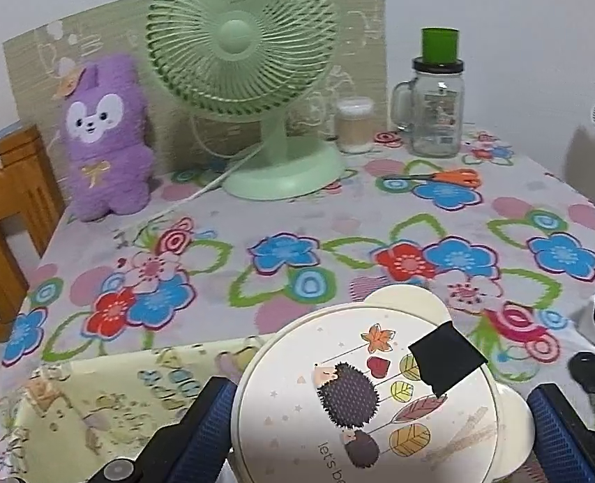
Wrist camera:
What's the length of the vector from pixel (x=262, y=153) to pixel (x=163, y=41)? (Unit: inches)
8.9 inches

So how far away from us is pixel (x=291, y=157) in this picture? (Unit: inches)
22.7 inches

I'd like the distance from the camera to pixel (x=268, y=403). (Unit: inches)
4.3 inches

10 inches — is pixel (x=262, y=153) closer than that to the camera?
no

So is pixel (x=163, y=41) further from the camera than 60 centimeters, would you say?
no

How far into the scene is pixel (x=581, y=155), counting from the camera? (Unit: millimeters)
806 millimeters

